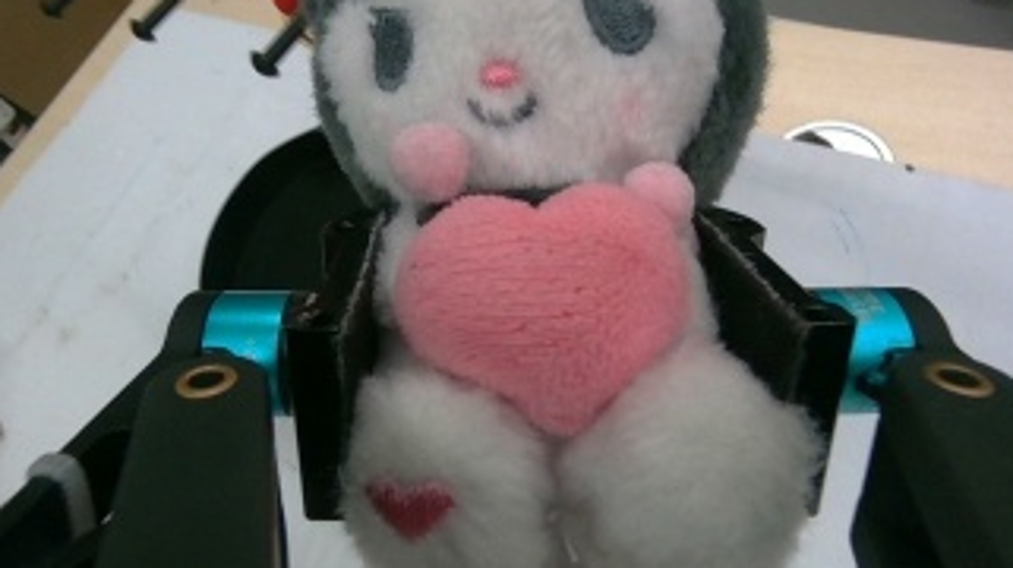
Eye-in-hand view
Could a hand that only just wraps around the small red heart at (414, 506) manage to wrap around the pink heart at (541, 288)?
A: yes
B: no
B
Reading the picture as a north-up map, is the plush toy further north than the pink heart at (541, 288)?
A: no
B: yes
A
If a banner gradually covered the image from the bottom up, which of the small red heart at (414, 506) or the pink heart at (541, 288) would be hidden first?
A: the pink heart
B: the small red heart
B
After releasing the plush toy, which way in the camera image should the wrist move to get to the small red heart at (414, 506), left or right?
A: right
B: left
B
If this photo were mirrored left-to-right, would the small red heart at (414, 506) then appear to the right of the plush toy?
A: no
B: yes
B
